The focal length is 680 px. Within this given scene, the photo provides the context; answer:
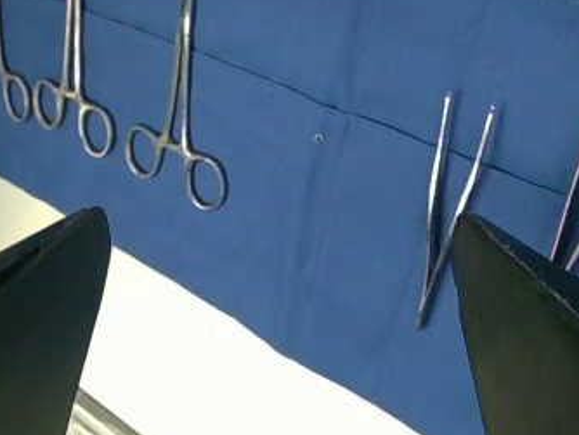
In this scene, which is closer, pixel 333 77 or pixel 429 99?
pixel 429 99

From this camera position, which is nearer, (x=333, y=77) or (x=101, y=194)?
(x=333, y=77)

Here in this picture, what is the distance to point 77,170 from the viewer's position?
387 millimetres

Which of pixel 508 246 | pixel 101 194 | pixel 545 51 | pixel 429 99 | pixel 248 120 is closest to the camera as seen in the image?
pixel 508 246

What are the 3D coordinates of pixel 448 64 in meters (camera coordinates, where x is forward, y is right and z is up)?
(0.238, 0.057, 0.054)

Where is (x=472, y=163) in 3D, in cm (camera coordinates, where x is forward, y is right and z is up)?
(24.7, 6.7, 2.0)

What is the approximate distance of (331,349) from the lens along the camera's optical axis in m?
0.32

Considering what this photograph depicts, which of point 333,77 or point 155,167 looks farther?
point 155,167

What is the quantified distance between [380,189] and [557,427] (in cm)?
18.8

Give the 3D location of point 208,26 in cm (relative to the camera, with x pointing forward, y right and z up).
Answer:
(29.4, -3.6, 8.4)

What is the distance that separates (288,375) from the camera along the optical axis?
1.144 ft

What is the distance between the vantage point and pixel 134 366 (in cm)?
42.7

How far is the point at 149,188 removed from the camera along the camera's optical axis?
14.01 inches

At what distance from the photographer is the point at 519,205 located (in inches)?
9.55

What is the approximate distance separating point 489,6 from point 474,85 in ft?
0.09

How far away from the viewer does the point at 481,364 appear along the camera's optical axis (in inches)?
5.01

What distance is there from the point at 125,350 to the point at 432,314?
217mm

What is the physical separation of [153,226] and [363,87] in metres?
0.15

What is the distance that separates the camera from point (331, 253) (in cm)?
30.2

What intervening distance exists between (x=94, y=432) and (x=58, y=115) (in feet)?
0.75

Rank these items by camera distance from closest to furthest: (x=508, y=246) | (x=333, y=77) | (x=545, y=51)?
(x=508, y=246) < (x=545, y=51) < (x=333, y=77)

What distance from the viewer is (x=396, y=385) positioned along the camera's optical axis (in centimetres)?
30.7

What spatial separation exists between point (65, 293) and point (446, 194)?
0.549 feet
